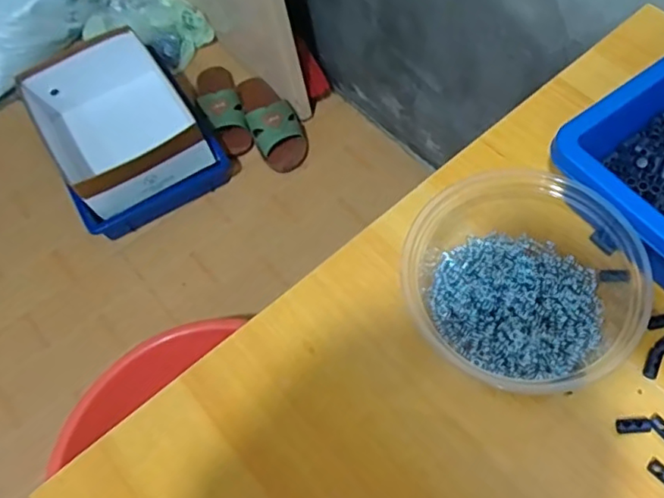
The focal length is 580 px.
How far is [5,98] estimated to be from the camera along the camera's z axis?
117.4 cm

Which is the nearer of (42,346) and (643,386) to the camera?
(643,386)

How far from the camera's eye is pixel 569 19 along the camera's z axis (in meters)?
0.573

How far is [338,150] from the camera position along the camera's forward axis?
1076 mm

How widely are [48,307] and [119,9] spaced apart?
0.649m

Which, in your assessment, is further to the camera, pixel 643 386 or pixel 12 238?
pixel 12 238

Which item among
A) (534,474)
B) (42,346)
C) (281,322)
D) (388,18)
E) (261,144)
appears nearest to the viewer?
(534,474)

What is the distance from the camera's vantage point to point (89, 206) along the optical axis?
99.4 centimetres

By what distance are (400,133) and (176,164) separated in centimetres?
38.7

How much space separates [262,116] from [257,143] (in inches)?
2.00

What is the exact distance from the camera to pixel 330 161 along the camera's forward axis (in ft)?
3.509

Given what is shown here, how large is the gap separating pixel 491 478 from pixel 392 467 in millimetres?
57

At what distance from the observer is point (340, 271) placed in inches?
15.28

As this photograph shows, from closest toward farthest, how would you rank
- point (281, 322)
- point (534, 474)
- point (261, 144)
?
point (534, 474) < point (281, 322) < point (261, 144)

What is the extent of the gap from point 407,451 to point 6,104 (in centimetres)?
112.1

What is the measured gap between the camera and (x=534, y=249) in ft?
1.197

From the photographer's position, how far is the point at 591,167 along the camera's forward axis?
1.105 ft

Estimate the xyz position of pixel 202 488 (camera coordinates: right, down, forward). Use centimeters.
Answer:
(-6.8, 13.1, 33.6)

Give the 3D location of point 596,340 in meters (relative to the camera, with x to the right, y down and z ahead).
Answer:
(0.153, 0.053, 0.318)

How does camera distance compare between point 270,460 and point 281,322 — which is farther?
point 281,322

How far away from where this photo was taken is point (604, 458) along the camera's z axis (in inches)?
12.38

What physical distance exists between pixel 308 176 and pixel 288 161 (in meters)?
0.045

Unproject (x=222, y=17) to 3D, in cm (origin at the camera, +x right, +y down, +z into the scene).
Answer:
(-21.4, -47.3, 121.7)
